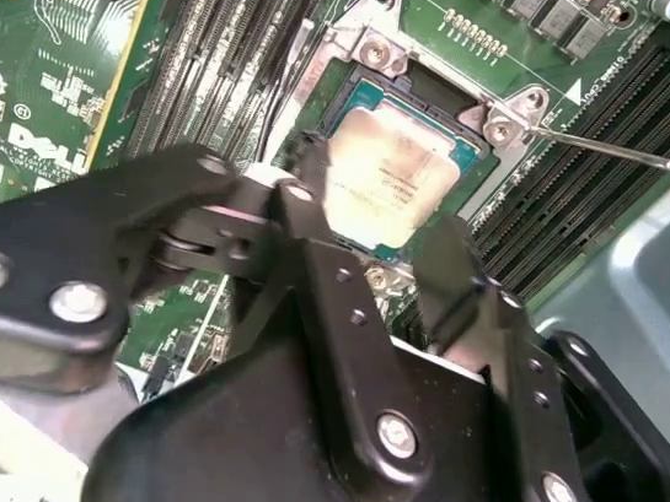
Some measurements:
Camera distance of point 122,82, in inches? 4.8 inches
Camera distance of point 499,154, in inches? 6.3 inches
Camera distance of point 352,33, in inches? 5.5 inches
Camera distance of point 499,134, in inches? 6.0 inches
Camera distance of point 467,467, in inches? 2.9 inches
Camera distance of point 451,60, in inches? 5.7 inches
